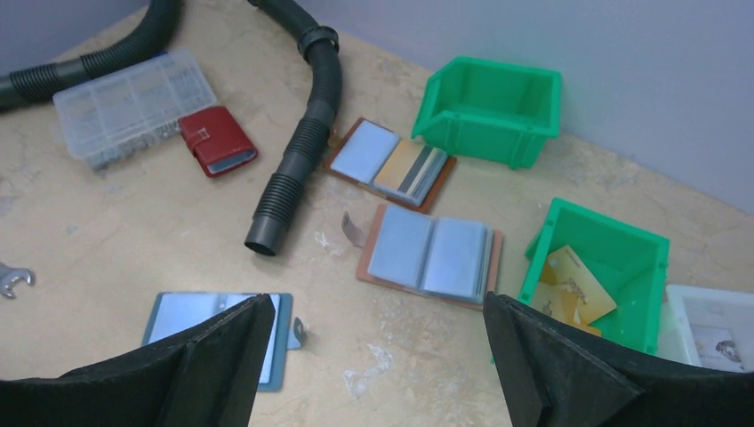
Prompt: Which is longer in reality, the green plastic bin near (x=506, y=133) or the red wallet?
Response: green plastic bin

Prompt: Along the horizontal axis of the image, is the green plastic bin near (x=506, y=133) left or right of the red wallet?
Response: right

